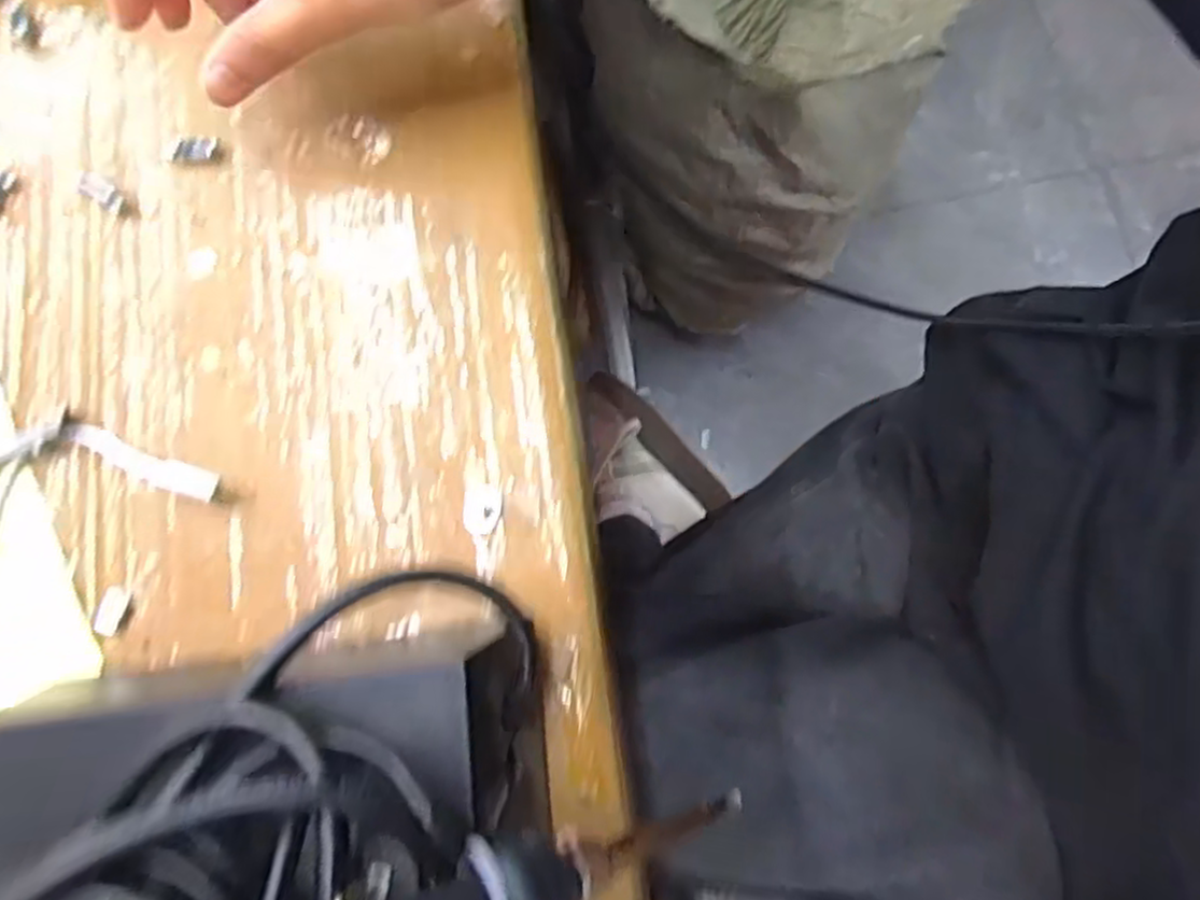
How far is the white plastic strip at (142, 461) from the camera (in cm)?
24.7
